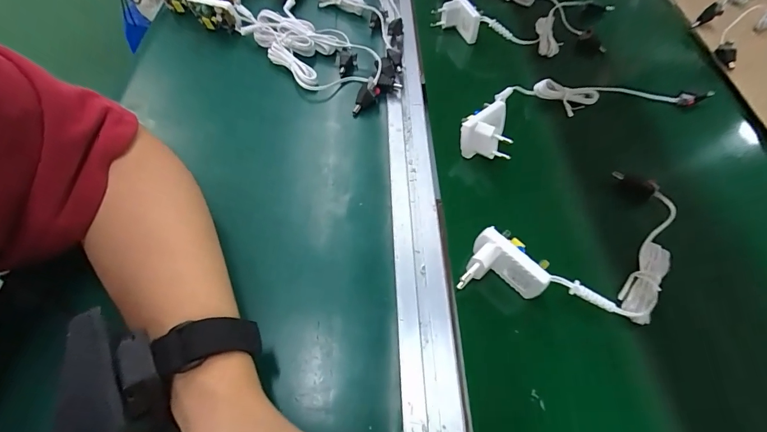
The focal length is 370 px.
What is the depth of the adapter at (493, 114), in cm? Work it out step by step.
Edge pixels: (466, 158), (691, 93)
Actual size ≈ 25.5 cm
Apparent size = √((691 - 466)² + (158 - 93)²) = 234 px
Depth = focal length × actual size / apparent size = 370 × 25.5 / 234 = 40.3 cm
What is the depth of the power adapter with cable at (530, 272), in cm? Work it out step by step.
Edge pixels: (477, 235), (668, 272)
Actual size ≈ 15.7 cm
Apparent size = √((668 - 477)² + (272 - 235)²) = 195 px
Depth = focal length × actual size / apparent size = 370 × 15.7 / 195 = 29.8 cm
